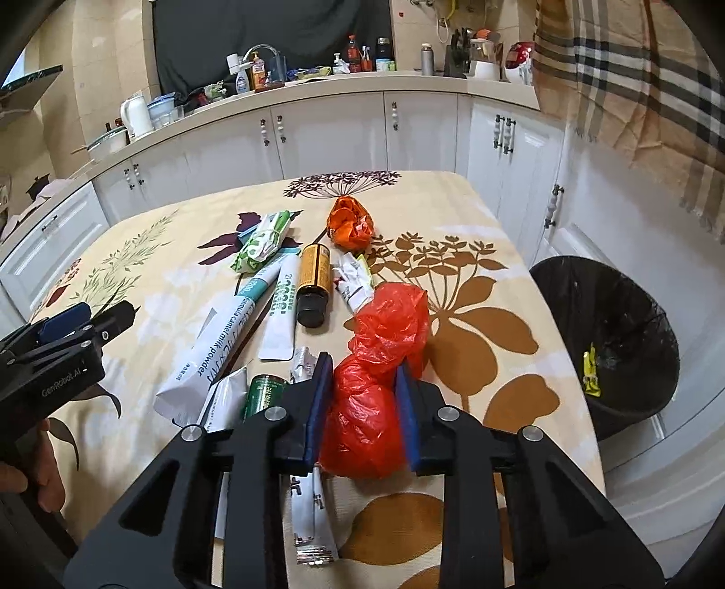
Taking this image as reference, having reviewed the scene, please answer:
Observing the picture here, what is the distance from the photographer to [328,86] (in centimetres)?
82.3

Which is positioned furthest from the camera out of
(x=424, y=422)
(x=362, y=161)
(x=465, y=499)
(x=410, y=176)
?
(x=362, y=161)

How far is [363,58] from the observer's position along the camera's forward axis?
1.180 meters

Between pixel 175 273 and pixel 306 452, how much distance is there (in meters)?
0.281

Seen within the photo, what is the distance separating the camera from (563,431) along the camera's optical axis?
4.51 inches

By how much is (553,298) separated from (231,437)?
44.1 cm

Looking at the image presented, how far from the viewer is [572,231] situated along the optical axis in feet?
1.658

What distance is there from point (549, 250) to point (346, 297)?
2.163 feet

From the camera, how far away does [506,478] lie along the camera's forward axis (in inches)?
2.39

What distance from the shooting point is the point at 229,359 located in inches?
6.91

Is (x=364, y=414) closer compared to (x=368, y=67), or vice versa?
(x=364, y=414)

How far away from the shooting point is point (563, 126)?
43.7 cm

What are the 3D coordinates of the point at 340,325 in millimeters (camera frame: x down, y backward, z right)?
(23, -192, -16)

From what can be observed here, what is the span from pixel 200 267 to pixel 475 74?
4.407ft

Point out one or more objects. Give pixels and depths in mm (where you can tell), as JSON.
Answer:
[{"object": "green-white wipes pack", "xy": [261, 243], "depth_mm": 236}, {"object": "yellow wrapper", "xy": [592, 369], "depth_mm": 319}, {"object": "amber bottle", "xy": [314, 281], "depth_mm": 195}, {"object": "orange wrapper", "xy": [351, 222], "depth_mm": 241}, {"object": "plaid cloth", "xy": [635, 91]}, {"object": "black bin", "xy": [635, 385]}]

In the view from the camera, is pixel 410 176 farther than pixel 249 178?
No

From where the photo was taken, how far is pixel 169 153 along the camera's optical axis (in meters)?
0.926

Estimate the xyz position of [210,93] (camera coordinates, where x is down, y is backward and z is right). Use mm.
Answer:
(-1200, -1174, -929)
